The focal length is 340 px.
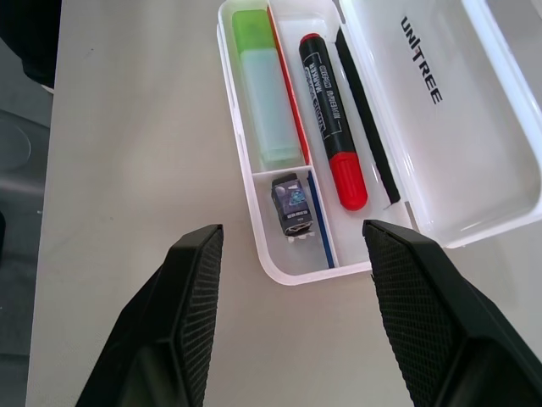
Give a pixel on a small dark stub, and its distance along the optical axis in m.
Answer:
[292, 206], 0.193 m

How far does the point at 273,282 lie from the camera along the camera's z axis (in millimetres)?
186

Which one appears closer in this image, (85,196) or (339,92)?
(85,196)

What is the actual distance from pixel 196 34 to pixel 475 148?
0.642ft

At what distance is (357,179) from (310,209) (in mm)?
33

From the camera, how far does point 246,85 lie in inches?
8.83

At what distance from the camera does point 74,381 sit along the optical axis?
0.16 metres

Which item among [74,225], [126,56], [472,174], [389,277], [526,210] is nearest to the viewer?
[389,277]

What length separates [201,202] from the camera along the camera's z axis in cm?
19.9

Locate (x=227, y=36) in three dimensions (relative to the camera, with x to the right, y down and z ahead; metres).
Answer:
(-0.028, -0.119, 0.237)

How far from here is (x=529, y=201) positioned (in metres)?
0.12

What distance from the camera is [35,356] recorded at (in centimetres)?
16.3

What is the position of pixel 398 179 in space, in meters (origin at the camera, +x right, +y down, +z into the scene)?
(0.079, -0.014, 0.200)

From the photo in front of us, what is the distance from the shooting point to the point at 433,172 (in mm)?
173

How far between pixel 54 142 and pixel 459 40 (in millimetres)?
220

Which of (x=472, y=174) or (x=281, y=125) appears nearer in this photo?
(x=472, y=174)

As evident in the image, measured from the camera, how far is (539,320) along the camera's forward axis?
0.19 meters

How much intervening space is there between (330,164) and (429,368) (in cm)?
15.1

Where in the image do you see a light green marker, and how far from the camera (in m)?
(262, 80), 0.225 m
